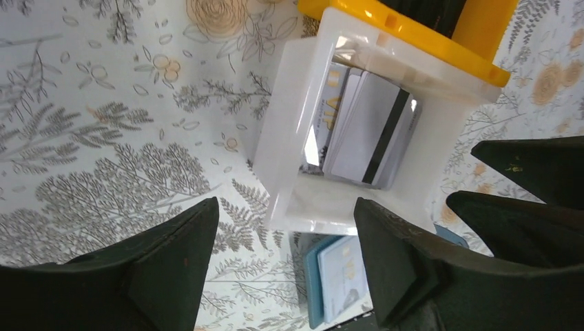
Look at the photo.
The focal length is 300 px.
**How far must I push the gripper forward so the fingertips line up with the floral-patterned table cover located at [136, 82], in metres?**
0.08 m.

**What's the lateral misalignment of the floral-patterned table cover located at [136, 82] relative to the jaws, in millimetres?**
99 mm to the left.

